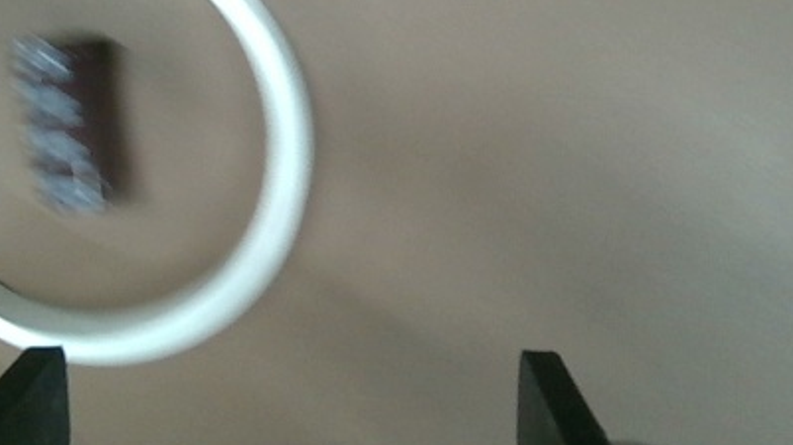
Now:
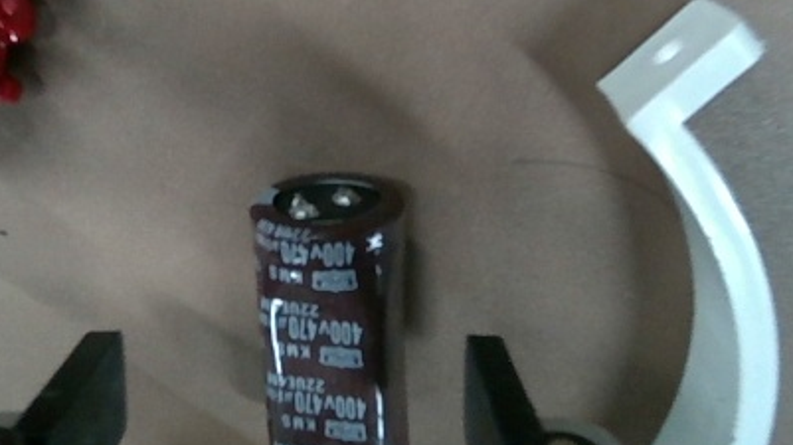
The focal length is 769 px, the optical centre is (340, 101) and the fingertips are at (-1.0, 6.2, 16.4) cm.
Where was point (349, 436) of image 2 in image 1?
[85, 169]
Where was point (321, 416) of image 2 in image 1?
[68, 157]
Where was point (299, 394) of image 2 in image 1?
[54, 145]
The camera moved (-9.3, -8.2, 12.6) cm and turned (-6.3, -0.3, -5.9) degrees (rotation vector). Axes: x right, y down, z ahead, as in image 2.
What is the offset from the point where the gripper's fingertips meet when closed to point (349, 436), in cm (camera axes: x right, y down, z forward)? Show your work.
Same point in image 1: (85, 169)
Lens distortion: small
With the camera's turn undone = (85, 169) rotated by (6.3, 0.3, 5.9) degrees = (89, 58)
Disparity in y = 58 - 436 = -378 px
Pixels from centre = 58 - 101 = -43 px
Depth = (focal length × move down - pixels from centre × move ahead) / disparity = (769 × (-8.2) - (-43) × 12.6) / (-378) = (-6305.8 - (-541.8)) / (-378) = -5764 / (-378) = 15.2 cm
Right of the camera = (x - centre x) × depth / focal length = (349 - 340) × 15.2 / 769 = 0.2 cm
Down from the camera = (y - centre y) × depth / focal length = (436 - 101) × 15.2 / 769 = 6.6 cm
From the fingertips = (right, down, depth) - fingertips = (0.2, 6.6, 15.2) - (-1.0, 6.2, 16.4) = (1.2, 0.4, -1.2) cm
Between the fingers? yes
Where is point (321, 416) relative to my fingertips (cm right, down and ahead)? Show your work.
Same point in image 1: (68, 157)
Lens distortion: small
With the camera's turn undone = (68, 157) rotated by (6.3, 0.3, 5.9) degrees = (73, 44)
Disparity in y = 44 - 416 = -372 px
Pixels from centre = 44 - 101 = -57 px
Depth = (focal length × move down - pixels from centre × move ahead) / disparity = (769 × (-8.2) - (-57) × 12.6) / (-372) = (-6305.8 - (-718.2)) / (-372) = -5587.6 / (-372) = 15.0 cm
Right of the camera = (x - centre x) × depth / focal length = (321 - 340) × 15.0 / 769 = -0.4 cm
Down from the camera = (y - centre y) × depth / focal length = (416 - 101) × 15.0 / 769 = 6.1 cm
From the fingertips = (right, down, depth) - fingertips = (-0.4, 6.1, 15.0) - (-1.0, 6.2, 16.4) = (0.6, -0.1, -1.4) cm
Between the fingers? yes
